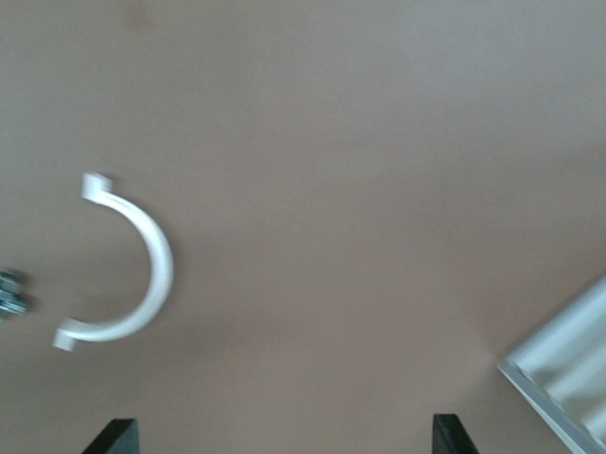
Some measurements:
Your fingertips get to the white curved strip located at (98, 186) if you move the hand 220 mm to the left, 87 mm up and 357 mm forward.
